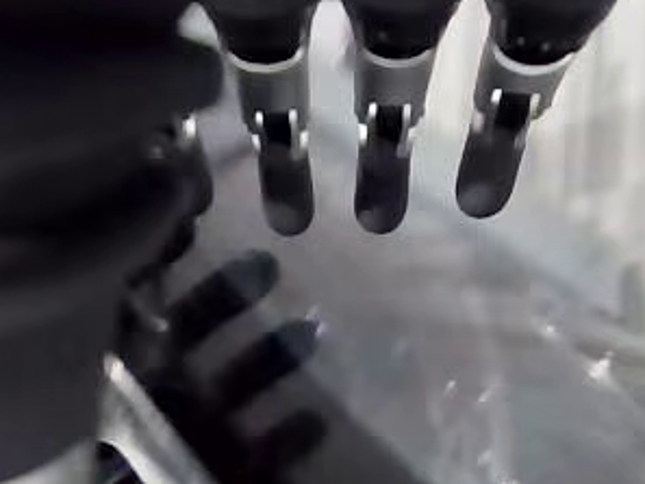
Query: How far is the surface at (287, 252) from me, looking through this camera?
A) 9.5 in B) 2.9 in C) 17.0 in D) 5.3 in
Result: A)
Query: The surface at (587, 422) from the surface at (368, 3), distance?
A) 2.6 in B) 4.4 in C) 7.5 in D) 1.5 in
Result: C)
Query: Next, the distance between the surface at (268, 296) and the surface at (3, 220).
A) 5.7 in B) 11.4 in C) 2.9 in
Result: A)
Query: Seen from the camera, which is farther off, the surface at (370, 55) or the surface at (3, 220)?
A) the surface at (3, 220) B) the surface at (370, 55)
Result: B)
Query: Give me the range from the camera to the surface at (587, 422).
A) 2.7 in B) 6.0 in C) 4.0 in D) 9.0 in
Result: D)
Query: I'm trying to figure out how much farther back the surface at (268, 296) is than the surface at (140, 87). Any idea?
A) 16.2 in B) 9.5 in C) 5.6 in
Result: C)
